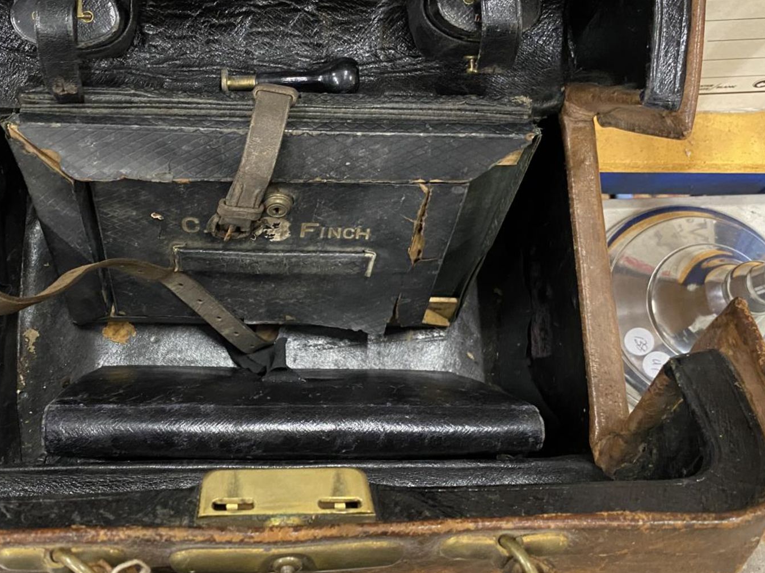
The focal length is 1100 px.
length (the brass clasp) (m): 0.067
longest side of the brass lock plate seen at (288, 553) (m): 0.090
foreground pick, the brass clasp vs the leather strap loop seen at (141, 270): brass clasp
